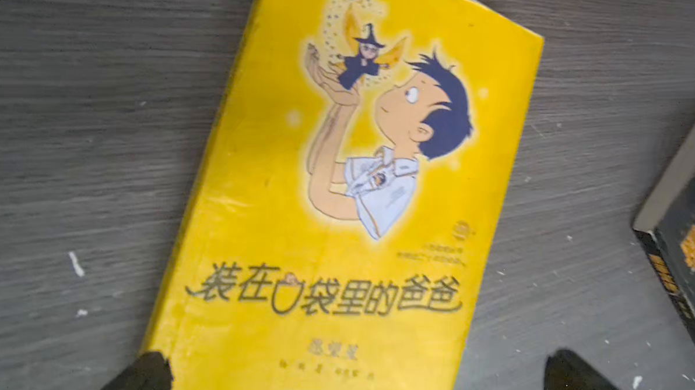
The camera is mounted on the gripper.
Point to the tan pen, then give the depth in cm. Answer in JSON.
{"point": null, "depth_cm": null}

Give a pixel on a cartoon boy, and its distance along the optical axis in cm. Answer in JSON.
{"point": [343, 181], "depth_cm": 18}

